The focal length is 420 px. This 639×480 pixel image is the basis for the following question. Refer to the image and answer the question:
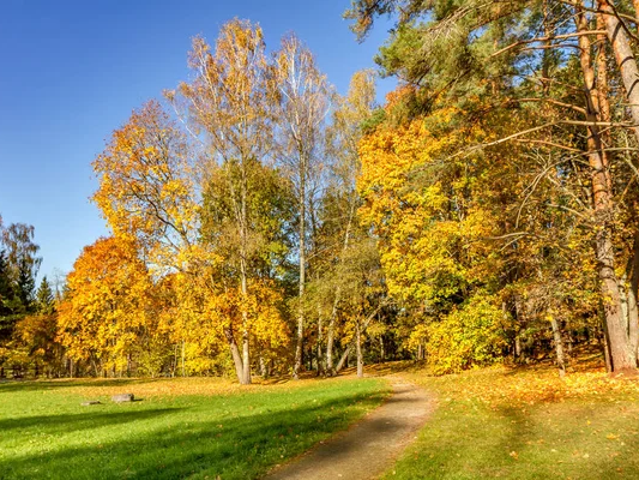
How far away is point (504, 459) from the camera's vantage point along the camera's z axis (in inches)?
271

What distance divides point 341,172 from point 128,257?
15.3 metres

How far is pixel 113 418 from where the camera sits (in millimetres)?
13310

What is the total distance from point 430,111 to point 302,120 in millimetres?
14498

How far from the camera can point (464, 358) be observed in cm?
1954

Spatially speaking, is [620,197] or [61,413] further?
[61,413]

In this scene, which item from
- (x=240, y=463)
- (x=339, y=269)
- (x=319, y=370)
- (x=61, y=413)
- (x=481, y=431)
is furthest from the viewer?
(x=319, y=370)

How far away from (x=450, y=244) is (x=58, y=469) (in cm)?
1622

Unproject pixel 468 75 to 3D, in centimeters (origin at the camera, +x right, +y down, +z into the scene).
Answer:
(367, -408, 1046)

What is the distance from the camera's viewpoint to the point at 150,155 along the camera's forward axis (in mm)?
23119

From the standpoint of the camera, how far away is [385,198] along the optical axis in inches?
848

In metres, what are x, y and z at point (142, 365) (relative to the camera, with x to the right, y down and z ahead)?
(-17.76, 12.52, 41.06)

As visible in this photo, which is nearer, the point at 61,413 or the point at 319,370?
the point at 61,413

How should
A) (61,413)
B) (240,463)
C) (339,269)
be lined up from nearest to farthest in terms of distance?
(240,463), (61,413), (339,269)

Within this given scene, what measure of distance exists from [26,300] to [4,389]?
21.5 metres

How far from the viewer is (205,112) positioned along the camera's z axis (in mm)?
23388

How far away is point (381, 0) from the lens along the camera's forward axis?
10179mm

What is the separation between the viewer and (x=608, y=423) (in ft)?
27.3

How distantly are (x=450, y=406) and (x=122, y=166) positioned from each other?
65.8 feet

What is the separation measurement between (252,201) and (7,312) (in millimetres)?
31731

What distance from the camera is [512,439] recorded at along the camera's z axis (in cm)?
787

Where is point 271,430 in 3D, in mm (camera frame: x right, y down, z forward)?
(-1121, 4414, 9653)

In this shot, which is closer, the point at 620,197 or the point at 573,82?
the point at 620,197
